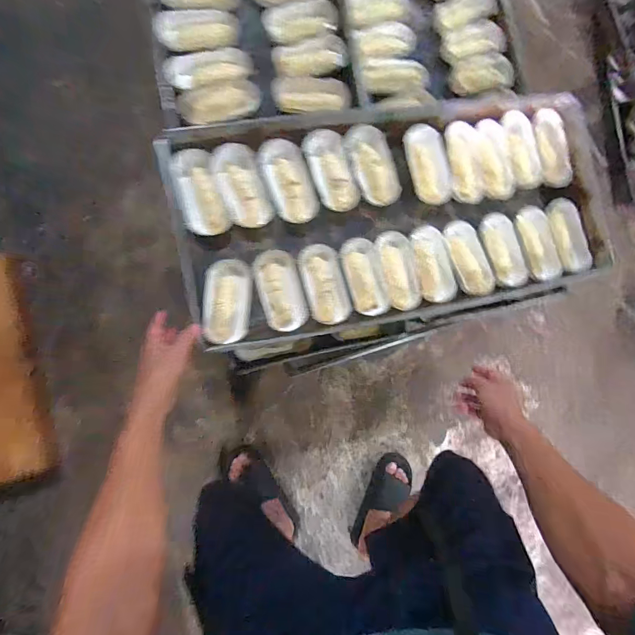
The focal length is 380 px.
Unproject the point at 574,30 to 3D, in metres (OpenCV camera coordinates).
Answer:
(0.854, -0.954, 1.253)

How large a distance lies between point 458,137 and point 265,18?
469 millimetres

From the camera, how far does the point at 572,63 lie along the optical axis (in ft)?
4.213

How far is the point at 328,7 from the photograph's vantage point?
79.5 centimetres

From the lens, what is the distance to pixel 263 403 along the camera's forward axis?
3.170 ft

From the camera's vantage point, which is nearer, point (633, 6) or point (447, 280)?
point (447, 280)

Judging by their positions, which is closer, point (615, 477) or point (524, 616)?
point (524, 616)

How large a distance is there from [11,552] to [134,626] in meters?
0.885

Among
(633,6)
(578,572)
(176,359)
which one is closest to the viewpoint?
(578,572)

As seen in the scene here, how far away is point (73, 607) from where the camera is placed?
0.295 meters

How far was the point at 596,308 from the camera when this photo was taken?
121.1 centimetres

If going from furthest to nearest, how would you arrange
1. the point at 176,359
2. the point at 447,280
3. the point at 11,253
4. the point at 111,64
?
the point at 111,64 → the point at 11,253 → the point at 447,280 → the point at 176,359

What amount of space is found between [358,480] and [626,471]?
2.839 feet

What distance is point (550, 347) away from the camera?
45.18 inches

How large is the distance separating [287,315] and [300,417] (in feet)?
1.351

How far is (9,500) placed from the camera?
0.910 m

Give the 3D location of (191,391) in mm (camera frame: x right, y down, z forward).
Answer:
(-309, 182, 924)

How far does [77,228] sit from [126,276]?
0.490ft

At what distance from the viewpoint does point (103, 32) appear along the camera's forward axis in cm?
96.4

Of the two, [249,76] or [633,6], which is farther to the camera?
[633,6]

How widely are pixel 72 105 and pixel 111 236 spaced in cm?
32.7

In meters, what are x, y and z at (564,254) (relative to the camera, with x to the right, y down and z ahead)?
(0.515, -0.131, 0.783)

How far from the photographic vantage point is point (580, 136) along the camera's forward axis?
788mm
